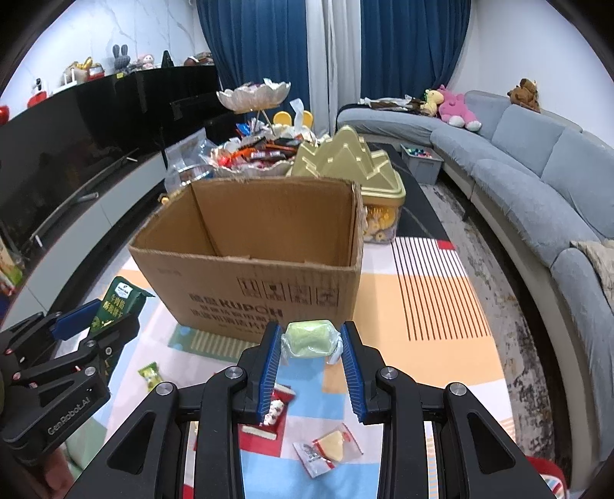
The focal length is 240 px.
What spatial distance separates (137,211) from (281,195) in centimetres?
154.6

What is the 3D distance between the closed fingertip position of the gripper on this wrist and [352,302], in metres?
0.07

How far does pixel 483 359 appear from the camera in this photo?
0.24 metres

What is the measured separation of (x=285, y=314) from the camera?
0.689 ft

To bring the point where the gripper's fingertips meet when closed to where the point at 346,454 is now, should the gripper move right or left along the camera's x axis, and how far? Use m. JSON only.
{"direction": "right", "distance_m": 0.034}

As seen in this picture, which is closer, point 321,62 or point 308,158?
point 308,158

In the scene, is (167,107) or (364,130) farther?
(364,130)

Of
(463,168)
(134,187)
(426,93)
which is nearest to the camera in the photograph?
(463,168)

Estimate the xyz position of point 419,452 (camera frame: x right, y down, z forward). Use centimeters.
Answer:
(2.7, 4.7, 4.1)

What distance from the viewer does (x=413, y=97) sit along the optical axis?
1.90m

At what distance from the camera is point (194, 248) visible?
1.053ft

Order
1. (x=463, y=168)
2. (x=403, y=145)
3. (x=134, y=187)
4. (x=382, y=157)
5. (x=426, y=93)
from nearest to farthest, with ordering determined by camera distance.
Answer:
(x=382, y=157) → (x=463, y=168) → (x=134, y=187) → (x=403, y=145) → (x=426, y=93)

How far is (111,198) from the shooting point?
95.8cm

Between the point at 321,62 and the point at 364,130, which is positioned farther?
the point at 321,62

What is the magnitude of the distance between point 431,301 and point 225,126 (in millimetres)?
2222

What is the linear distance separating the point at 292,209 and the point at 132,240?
0.653ft

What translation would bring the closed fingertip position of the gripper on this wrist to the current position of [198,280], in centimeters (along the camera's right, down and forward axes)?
(-10.2, -2.2, 6.9)

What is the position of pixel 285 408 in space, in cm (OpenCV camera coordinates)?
(-2.7, 15.5, 22.0)

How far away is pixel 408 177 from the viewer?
0.64 meters

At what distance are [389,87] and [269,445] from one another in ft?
9.10

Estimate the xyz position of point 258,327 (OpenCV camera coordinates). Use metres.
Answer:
(-0.055, 0.066, 0.240)

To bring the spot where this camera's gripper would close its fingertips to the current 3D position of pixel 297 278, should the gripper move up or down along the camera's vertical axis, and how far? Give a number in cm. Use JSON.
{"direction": "up", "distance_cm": 2.7}

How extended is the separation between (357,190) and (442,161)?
4.964 ft

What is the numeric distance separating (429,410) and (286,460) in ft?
0.65

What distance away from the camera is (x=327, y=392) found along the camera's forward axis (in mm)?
232

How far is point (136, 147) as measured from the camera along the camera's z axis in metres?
1.30

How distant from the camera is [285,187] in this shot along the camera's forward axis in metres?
0.28
